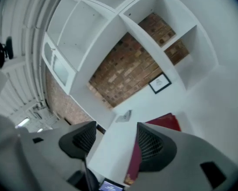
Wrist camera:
Need the closer of the book near (x=165, y=123) and the spot at (x=91, y=72) to the camera.
the book near (x=165, y=123)
how far away is the book near (x=165, y=123) from the spot at (x=112, y=126)
52.8 cm
What's the range from the camera to the spot at (x=112, y=126)?
61.6 cm
